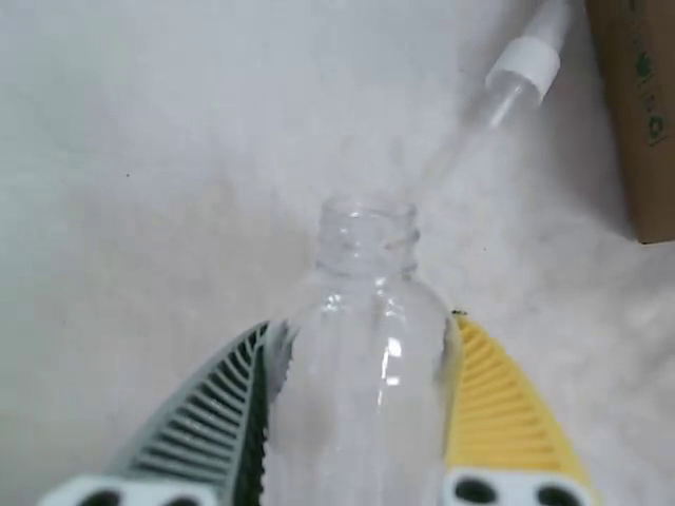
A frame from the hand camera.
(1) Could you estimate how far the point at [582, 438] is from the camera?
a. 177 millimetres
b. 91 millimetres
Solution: a
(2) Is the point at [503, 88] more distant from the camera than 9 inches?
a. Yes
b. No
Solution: b
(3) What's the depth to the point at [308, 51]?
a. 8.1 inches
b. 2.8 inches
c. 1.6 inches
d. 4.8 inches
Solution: a
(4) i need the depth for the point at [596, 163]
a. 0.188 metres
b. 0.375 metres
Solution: a
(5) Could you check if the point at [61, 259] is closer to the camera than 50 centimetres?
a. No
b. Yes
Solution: b
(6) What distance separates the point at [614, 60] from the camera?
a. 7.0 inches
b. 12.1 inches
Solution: a
